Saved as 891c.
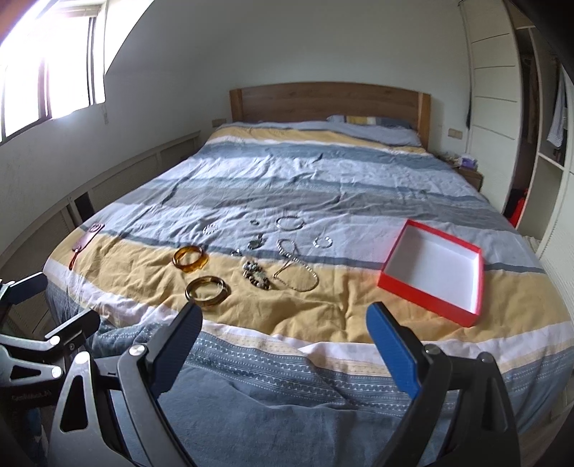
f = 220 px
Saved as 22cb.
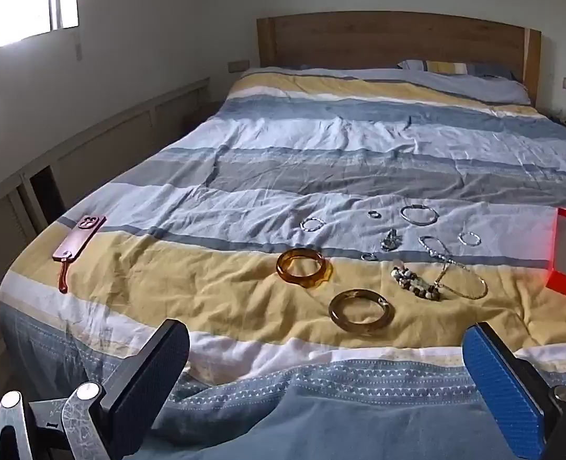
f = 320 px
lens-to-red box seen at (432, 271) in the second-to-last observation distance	37.8 cm
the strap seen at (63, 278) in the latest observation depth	52.0 cm
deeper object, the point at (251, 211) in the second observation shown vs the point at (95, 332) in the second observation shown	the point at (251, 211) in the second observation shown
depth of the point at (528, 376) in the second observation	6.3 cm
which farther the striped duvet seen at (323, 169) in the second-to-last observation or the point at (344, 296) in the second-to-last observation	the striped duvet seen at (323, 169) in the second-to-last observation
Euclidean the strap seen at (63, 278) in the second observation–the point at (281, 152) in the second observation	64.5 cm
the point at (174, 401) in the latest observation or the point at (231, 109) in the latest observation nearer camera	the point at (174, 401) in the latest observation
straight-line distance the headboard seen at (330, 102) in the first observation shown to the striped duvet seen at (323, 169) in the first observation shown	116.4 cm
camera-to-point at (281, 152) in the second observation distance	89.1 cm
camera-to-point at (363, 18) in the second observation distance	164.8 cm
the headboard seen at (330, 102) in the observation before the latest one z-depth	161.8 cm
